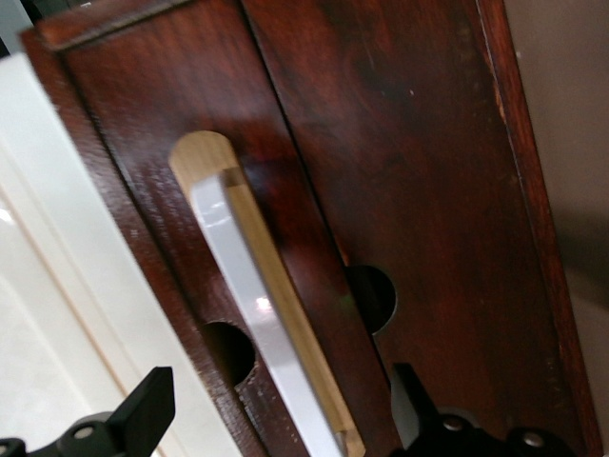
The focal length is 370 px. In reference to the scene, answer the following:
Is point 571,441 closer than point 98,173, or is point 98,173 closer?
point 98,173

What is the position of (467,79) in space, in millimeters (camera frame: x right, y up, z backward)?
(77, 74, -177)

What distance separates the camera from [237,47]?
0.165 m

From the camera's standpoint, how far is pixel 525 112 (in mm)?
182

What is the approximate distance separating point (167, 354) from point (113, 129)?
0.118 meters

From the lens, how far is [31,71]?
0.160 metres

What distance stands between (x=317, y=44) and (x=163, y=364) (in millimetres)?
181

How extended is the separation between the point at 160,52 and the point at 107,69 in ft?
0.081

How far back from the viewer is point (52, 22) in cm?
15.2

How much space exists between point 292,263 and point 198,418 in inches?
4.22

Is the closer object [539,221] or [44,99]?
[44,99]

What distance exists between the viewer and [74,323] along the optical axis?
0.629 feet

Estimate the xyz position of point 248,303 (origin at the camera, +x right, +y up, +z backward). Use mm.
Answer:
(-25, -30, -158)

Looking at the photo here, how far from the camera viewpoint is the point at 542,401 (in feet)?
0.730

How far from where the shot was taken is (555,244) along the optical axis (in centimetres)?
19.9

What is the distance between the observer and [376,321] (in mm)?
202

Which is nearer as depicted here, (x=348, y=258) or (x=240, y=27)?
(x=240, y=27)

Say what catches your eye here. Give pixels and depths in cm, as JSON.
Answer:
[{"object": "pale wood strip", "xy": [286, 296], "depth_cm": 19.1}]
